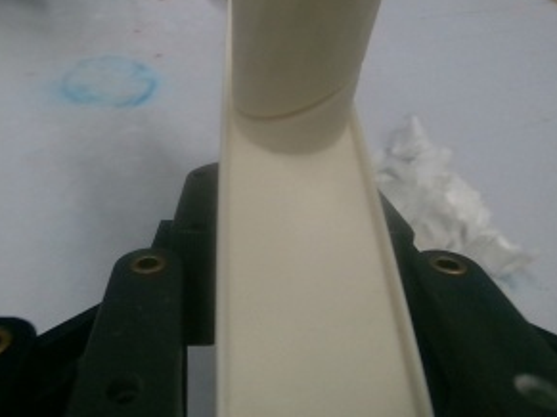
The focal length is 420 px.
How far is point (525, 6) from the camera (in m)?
0.353
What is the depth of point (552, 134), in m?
0.240
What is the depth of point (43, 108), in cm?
20.6
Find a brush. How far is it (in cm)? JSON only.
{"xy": [305, 243], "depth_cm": 7.8}
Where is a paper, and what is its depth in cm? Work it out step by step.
Pixel: (439, 197)
Opposite edges: (388, 142), (509, 288)
Apparent size = √((509 − 388)² + (288 − 142)²) = 190 px
True size ≈ 8.6 cm
Depth = focal length × true size ÷ apparent size = 420 × 8.6 ÷ 190 = 19.0 cm
